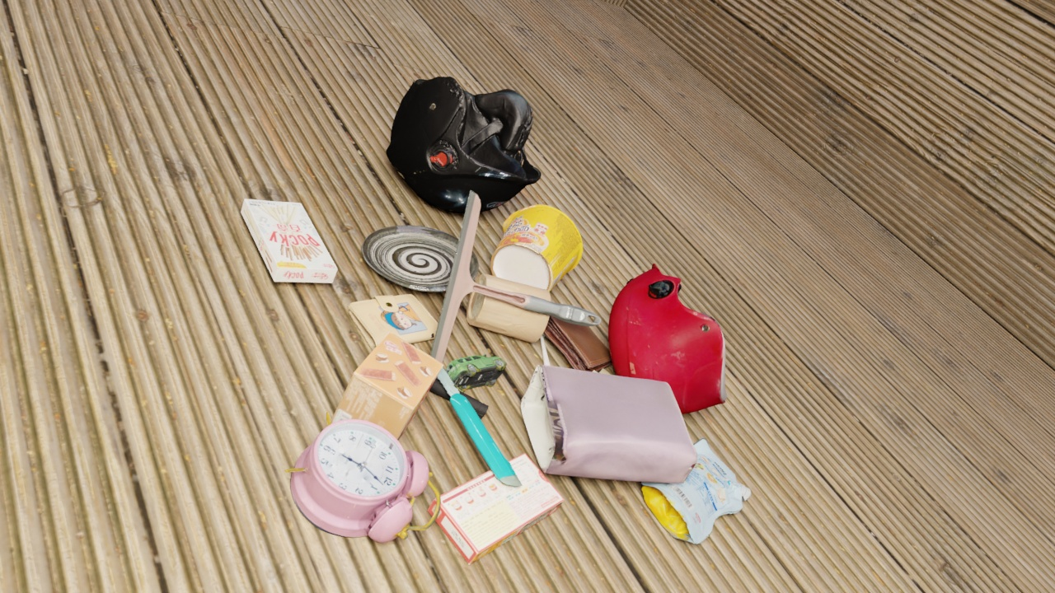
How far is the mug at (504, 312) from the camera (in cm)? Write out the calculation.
Opposite edges: (467, 297), (548, 320)
Actual size ≈ 12.8 cm
Size in the image = √((548 − 467)² + (320 − 297)²) = 84 px
Focal length ≈ 760 px
Distance = focal length × actual size / size in the image = 760 × 12.8 / 84 = 115.8 cm
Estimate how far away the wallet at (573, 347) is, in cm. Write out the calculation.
Opposite edges: (554, 318), (599, 370)
Actual size ≈ 10.8 cm
Size in the image = √((599 − 554)² + (370 − 318)²) = 69 px
Distance = focal length × actual size / size in the image = 760 × 10.8 / 69 = 119.0 cm
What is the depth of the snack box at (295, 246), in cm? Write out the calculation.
Opposite edges: (243, 200), (333, 282)
Actual size ≈ 16.6 cm
Size in the image = √((333 − 243)² + (282 − 200)²) = 122 px
Distance = focal length × actual size / size in the image = 760 × 16.6 / 122 = 103.4 cm
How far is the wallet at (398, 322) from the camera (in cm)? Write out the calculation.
Opposite edges: (356, 321), (434, 319)
Actual size ≈ 10.7 cm
Size in the image = √((434 − 356)² + (321 − 319)²) = 78 px
Distance = focal length × actual size / size in the image = 760 × 10.7 / 78 = 104.3 cm
